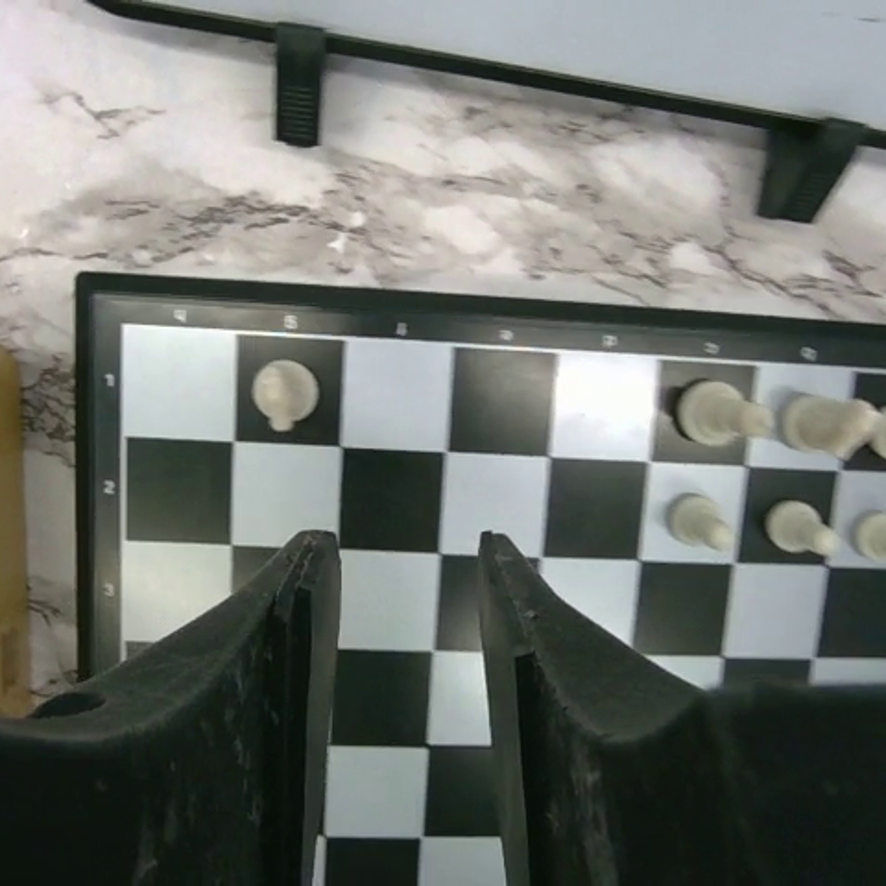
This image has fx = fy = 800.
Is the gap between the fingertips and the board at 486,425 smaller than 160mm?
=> Yep.
